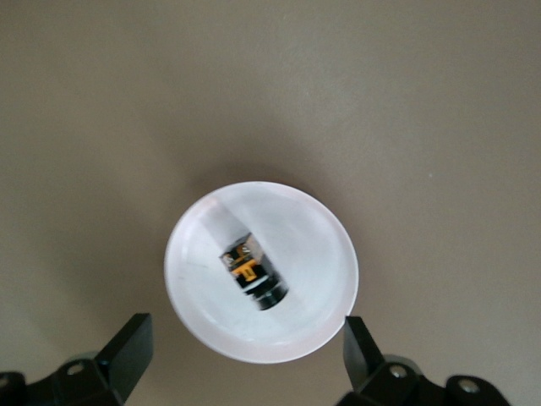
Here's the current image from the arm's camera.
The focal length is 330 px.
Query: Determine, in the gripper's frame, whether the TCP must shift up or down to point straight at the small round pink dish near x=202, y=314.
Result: For pointing at the small round pink dish near x=202, y=314, the required vertical shift in gripper coordinates is down.
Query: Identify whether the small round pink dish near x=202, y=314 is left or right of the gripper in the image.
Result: For the small round pink dish near x=202, y=314, it's left.
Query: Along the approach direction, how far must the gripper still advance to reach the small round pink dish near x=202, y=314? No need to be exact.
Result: The small round pink dish near x=202, y=314: 16 centimeters.
